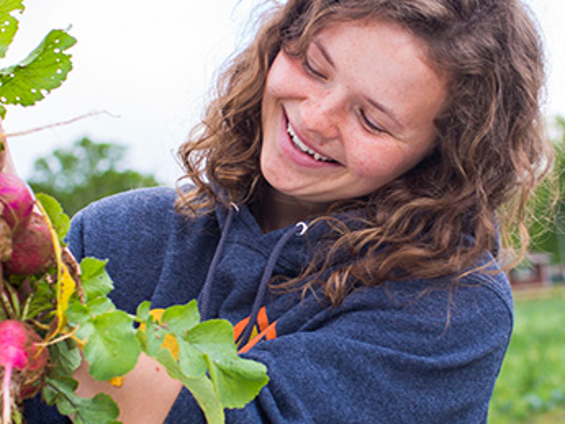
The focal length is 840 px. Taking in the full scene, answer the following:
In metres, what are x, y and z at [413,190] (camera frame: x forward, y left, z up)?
(1.41, -0.22, 0.04)

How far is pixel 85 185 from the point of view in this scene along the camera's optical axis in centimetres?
2977

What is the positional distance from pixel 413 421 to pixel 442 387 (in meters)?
0.08

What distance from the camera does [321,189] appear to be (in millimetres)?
1368

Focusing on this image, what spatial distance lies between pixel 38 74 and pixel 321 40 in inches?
18.7

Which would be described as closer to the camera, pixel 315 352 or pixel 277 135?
pixel 315 352

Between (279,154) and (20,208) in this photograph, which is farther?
(279,154)

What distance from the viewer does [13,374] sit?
2.96 ft

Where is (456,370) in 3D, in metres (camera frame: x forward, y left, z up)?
(1.23, -0.26, -0.24)

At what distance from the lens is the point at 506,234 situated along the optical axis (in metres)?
1.59

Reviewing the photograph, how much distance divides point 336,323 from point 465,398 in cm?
23

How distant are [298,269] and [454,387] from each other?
0.32m

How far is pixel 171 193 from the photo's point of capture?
161 centimetres

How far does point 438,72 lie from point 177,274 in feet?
1.78

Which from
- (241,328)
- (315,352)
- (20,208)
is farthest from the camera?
(241,328)

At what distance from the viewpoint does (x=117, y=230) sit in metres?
1.50

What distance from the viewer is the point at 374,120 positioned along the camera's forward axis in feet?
4.34

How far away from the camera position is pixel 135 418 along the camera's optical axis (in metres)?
0.98

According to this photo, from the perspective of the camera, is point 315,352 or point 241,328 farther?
point 241,328

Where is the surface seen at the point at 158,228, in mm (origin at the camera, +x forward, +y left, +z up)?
(1515, 214, -28)

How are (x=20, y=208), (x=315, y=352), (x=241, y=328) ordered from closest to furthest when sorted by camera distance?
(x=20, y=208), (x=315, y=352), (x=241, y=328)

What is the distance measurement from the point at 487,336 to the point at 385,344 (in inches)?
7.6

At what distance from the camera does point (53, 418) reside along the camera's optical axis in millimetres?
1245
